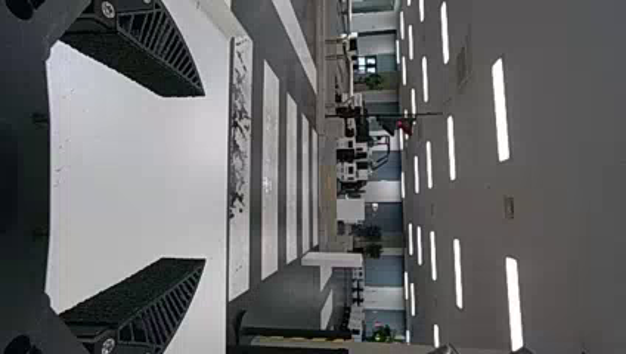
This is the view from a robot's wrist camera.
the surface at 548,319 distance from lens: 3.0 m
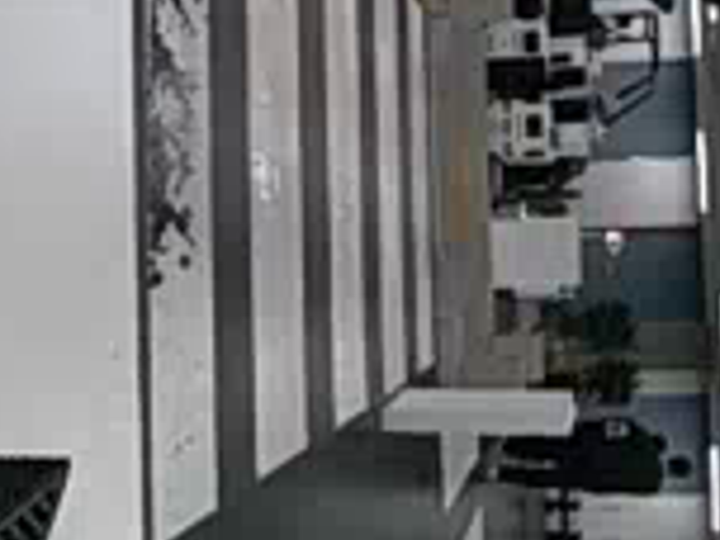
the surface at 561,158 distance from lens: 9.9 m
